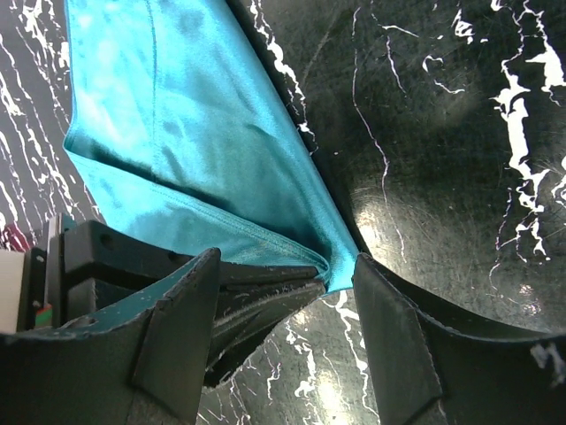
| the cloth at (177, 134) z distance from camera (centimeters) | 25 |
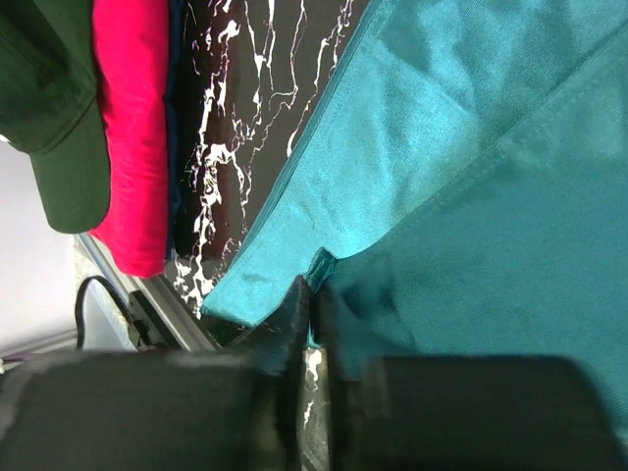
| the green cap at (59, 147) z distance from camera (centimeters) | 30 |
